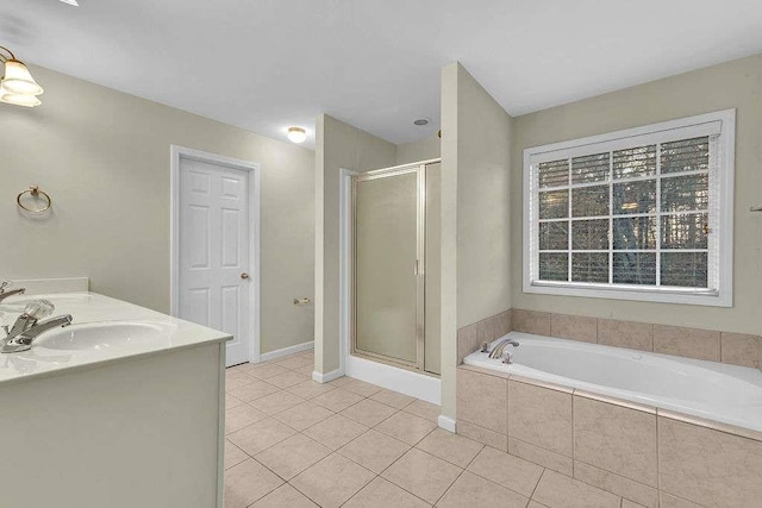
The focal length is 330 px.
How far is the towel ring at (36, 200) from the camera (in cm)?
219.1
